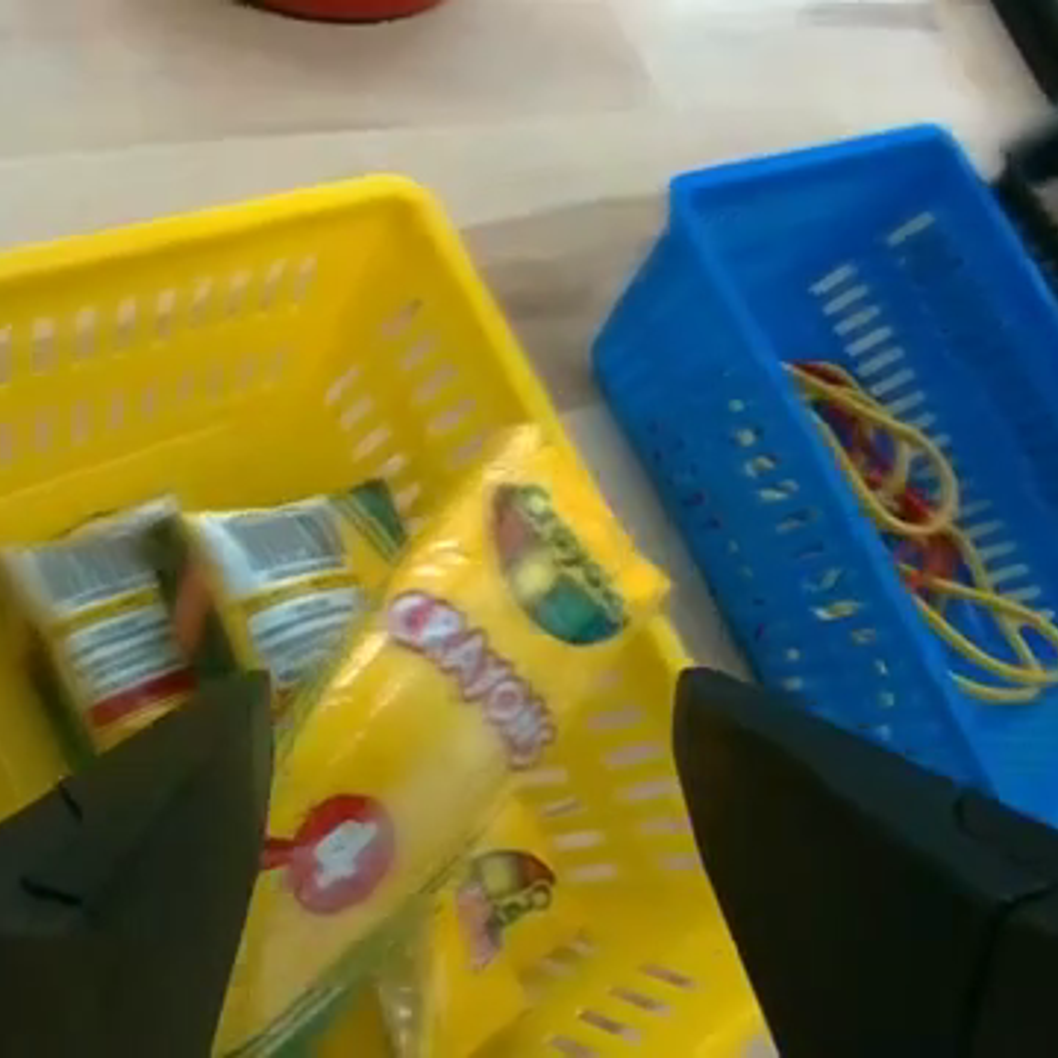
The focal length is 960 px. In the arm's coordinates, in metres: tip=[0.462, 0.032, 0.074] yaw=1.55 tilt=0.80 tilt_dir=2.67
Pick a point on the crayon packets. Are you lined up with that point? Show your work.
Crayon packets: at (448, 692)
Going straight down, the gripper lands at: (430, 723)
Error right in the picture ≈ 0.002 m
Error up in the picture ≈ 0.004 m
Picture right, in the arm's axes = (cos(yaw), sin(yaw)) = (cos(1.55), sin(1.55)) = (0.021, 1.000)
Picture up, in the arm's axes = (-sin(yaw), cos(yaw)) = (-1.000, 0.021)
Move = error right × picture right + error up × picture up = 0.002 × (0.021, 1.000) + 0.004 × (-1.000, 0.021) = (-0.004, 0.002) m
Goal = tip + move = (0.462, 0.032) + (-0.004, 0.002) = (0.458, 0.034) m
Length of the move = √((-0.004)² + 0.002²) = 0.004 m
Lined up (within 0.02 m)? 0.004 < 0.02, so yes
